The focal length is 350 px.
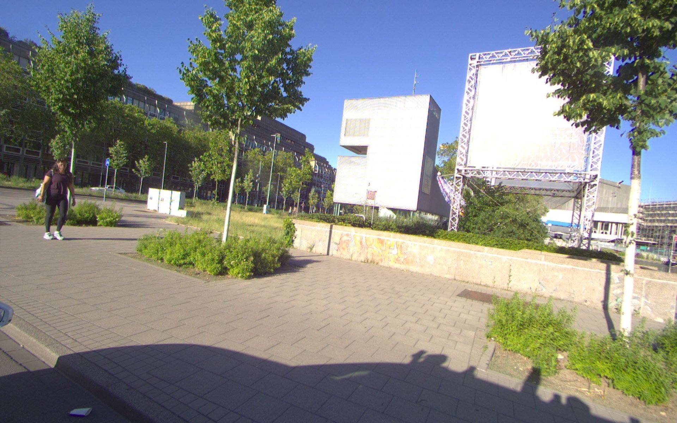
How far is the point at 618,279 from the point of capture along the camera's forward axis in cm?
723

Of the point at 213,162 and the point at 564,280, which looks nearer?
the point at 564,280

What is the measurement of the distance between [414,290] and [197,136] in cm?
7377

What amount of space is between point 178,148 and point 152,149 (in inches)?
574

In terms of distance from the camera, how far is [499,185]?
16.8m

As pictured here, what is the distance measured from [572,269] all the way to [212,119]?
837cm

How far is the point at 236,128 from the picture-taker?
7688mm

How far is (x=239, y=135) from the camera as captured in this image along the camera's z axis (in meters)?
7.56

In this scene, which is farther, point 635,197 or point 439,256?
point 439,256

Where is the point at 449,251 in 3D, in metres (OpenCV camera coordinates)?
(2.81, 0.76, 8.93)

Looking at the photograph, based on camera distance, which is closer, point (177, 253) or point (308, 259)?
point (177, 253)

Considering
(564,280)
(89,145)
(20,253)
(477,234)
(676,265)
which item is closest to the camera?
(20,253)

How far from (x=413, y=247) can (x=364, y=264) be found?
1.40m

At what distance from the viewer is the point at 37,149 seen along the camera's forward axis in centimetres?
6306

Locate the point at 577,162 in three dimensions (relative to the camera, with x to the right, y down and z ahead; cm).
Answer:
(898, -214, 1316)

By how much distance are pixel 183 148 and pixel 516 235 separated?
7031cm

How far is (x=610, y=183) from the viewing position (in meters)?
13.2

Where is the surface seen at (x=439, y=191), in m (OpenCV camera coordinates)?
(11.72, -3.35, 40.79)

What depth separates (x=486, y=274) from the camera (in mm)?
8476

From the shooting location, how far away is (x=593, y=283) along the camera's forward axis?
24.3ft

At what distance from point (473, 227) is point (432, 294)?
34.3 feet

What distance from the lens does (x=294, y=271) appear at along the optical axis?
7.43 m

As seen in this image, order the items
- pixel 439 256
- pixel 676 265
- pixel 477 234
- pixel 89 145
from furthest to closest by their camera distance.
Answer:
pixel 89 145
pixel 676 265
pixel 477 234
pixel 439 256
